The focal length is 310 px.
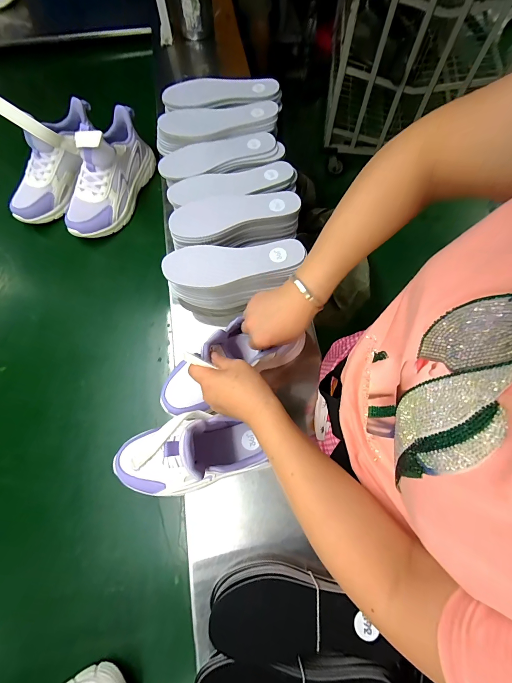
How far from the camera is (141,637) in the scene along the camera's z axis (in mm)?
399

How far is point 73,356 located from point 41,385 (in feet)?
0.216

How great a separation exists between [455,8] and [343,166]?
64.8cm

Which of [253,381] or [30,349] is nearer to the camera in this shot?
[253,381]

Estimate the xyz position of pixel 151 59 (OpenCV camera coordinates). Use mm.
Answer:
(-299, -808, 879)

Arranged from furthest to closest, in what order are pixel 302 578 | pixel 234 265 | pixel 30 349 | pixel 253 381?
pixel 30 349
pixel 234 265
pixel 302 578
pixel 253 381

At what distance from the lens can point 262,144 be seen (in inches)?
23.71

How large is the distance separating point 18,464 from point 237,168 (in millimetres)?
622

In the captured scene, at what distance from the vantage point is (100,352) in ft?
1.763

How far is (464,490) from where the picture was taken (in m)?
0.169

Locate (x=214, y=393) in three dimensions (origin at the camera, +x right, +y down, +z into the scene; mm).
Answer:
(-46, 57, 339)

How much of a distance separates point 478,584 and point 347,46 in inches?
65.44

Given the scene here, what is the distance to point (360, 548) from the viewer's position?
23.8cm

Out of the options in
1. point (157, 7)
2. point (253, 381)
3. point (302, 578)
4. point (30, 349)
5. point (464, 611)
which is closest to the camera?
point (464, 611)

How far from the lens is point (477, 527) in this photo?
0.162 metres

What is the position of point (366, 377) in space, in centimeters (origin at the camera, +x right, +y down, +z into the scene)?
(10.9, 3.5, 30.2)

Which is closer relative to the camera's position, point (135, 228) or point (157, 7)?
point (135, 228)

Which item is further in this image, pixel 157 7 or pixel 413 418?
pixel 157 7

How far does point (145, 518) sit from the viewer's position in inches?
17.52

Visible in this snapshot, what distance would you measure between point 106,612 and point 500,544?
0.475 metres

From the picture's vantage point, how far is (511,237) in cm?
18.4

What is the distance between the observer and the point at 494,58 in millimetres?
1096

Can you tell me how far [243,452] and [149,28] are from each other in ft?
3.749
